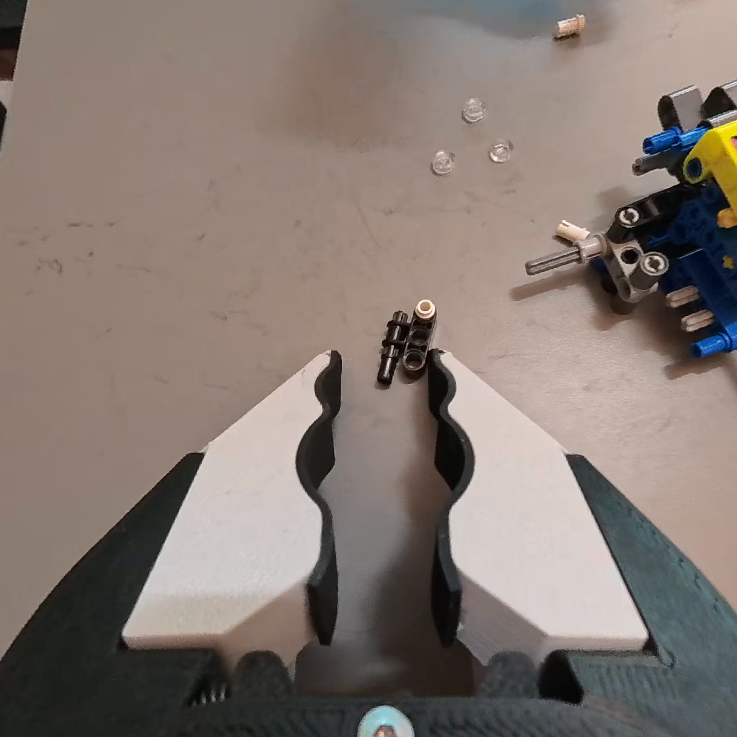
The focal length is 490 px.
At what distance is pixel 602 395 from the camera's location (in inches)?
5.69

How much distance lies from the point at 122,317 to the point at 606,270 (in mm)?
166

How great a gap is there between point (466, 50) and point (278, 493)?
0.19 m

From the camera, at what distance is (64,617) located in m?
0.06

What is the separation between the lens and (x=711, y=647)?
0.06 metres

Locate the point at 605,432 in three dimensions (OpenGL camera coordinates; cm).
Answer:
(7.0, -2.0, -14.1)

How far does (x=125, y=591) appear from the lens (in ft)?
0.22

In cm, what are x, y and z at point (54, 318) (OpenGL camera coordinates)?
(-11.4, 1.7, -18.2)

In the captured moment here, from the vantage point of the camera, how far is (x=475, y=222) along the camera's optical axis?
17.1cm

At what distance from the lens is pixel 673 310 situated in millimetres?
150

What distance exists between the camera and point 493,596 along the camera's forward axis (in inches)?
2.55

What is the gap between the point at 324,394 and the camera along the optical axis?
0.387ft

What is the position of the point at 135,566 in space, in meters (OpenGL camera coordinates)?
(-0.034, -0.029, -0.071)

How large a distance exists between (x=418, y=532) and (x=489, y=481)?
61 millimetres

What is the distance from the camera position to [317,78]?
0.20 meters
